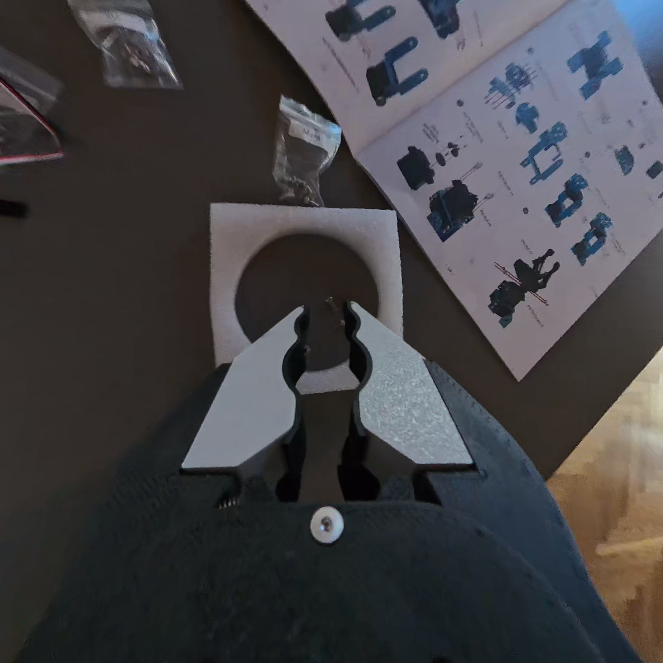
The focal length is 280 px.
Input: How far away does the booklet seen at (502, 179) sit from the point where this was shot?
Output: ~21.8 centimeters
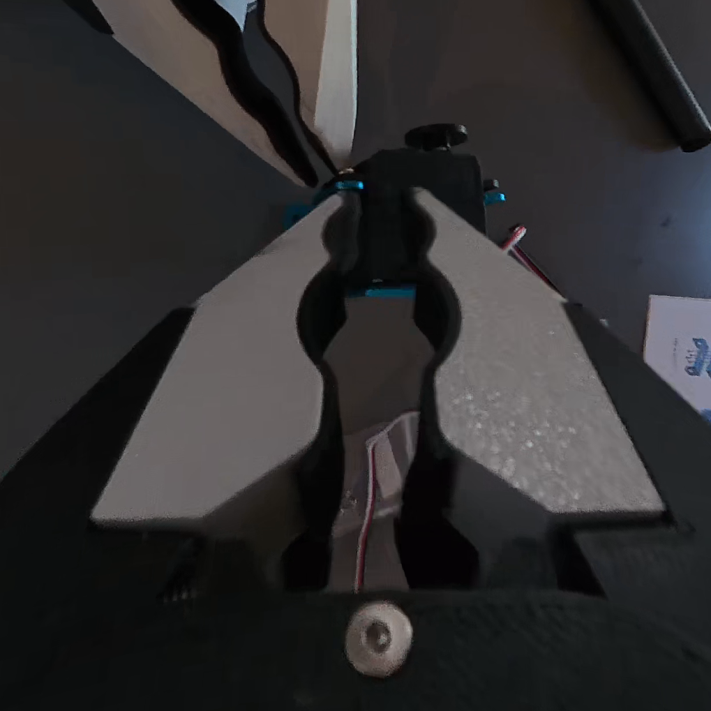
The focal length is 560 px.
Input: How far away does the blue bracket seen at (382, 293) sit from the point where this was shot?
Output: ~16.2 centimeters
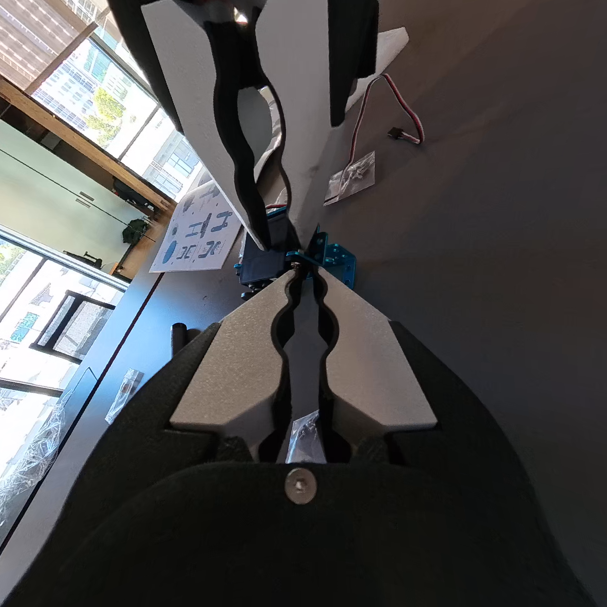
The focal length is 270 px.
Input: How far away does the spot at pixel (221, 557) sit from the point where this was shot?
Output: ~4.4 centimeters
